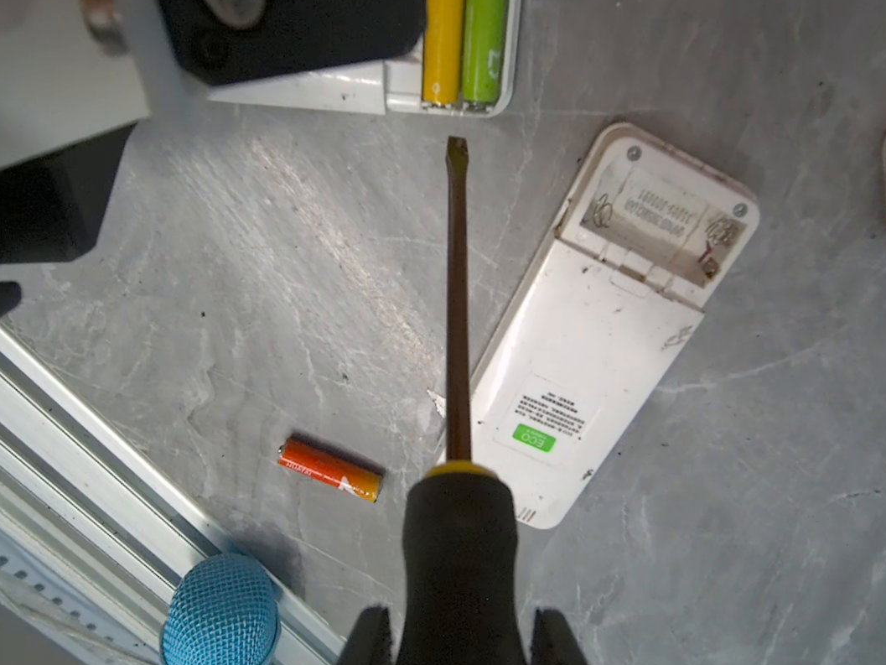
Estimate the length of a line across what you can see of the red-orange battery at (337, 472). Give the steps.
Physical size ~ 4.2 cm
Edges: (281, 448), (378, 490)
Size in the image = sqrt((378 - 281)**2 + (490 - 448)**2) = 106 px
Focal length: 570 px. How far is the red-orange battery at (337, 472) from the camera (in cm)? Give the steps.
Distance from the camera = focal length * physical size / size in the image = 570 * 4.2 / 106 = 22.6 cm
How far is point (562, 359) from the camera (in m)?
0.190
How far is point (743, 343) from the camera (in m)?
0.202
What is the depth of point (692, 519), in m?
0.238
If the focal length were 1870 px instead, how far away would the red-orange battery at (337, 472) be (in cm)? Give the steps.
Distance from the camera = focal length * physical size / size in the image = 1870 * 4.2 / 106 = 74.1 cm
